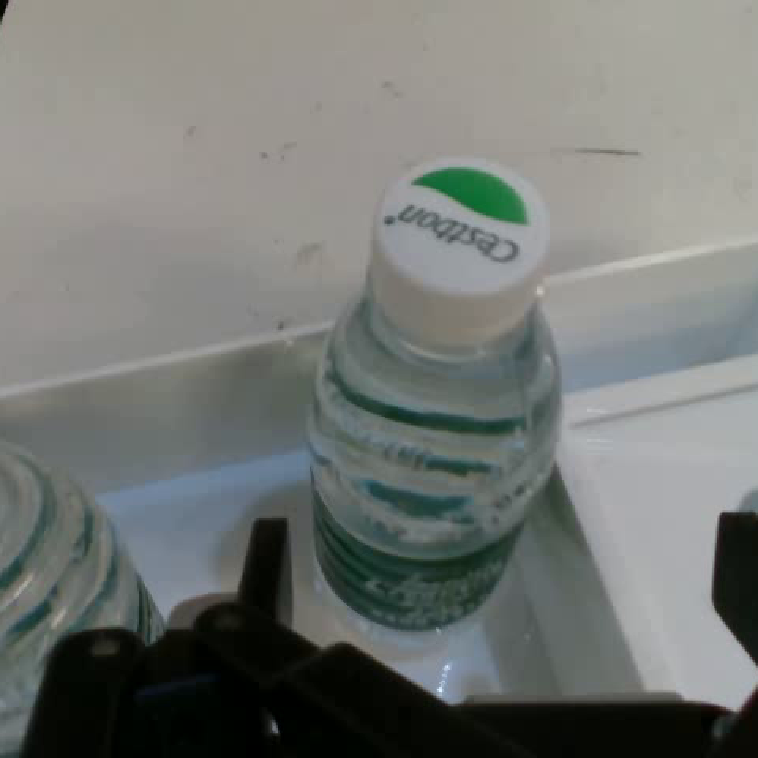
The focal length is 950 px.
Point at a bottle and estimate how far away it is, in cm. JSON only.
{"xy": [436, 414], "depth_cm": 19.8}
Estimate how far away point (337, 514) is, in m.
0.237
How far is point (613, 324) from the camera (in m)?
0.324
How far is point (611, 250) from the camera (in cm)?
40.4
